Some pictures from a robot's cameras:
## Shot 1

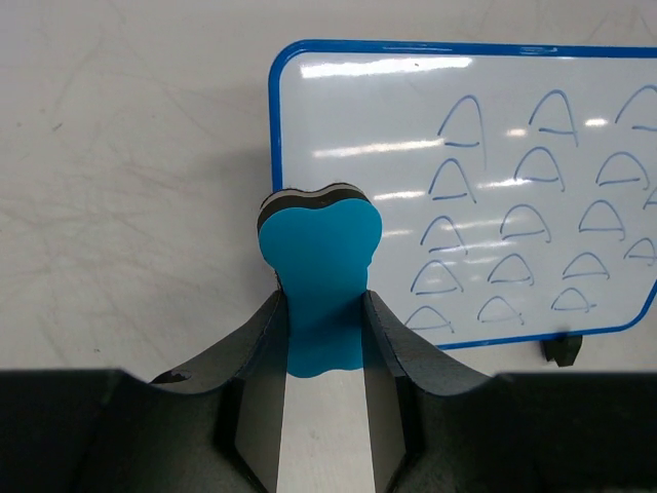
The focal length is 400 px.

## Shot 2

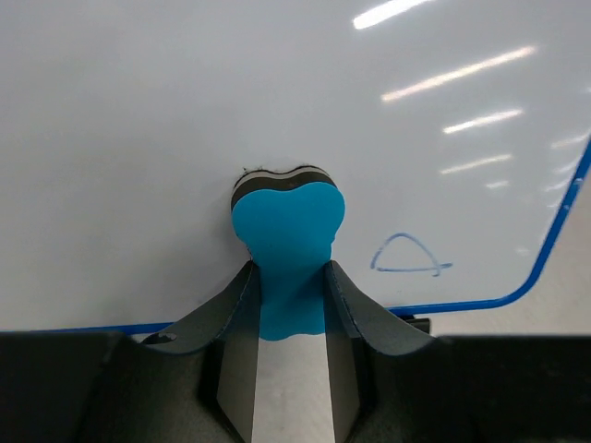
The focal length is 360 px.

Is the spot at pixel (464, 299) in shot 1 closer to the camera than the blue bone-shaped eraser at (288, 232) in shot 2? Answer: No
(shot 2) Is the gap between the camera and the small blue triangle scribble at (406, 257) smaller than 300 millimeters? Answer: Yes
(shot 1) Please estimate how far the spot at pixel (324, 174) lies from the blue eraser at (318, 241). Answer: ~98 millimeters
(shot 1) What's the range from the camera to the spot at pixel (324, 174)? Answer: ~224 millimeters
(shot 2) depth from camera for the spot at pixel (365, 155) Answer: ~134 millimeters
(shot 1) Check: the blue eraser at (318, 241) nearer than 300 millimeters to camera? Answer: Yes
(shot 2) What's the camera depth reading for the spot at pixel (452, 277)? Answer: ~185 millimeters
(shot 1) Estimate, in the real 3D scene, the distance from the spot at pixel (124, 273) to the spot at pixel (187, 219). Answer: ~63 millimeters
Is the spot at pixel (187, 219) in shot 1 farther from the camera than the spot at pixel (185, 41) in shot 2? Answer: Yes
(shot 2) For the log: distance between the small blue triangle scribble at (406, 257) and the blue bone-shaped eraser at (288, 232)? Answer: ~74 millimeters
